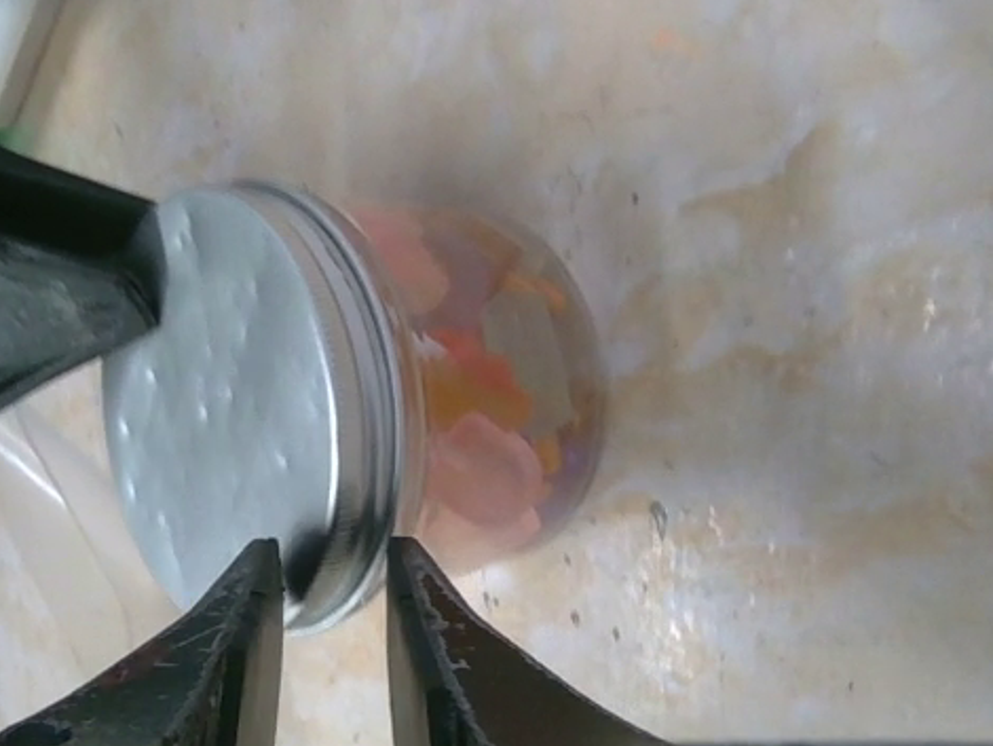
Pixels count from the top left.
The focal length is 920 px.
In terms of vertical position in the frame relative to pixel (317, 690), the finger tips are further up.
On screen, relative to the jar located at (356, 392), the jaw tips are lower.
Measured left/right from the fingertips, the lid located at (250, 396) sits 1.4 cm to the left.
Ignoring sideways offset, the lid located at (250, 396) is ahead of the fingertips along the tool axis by 2.2 cm.
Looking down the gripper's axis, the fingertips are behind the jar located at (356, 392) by 1.3 cm.
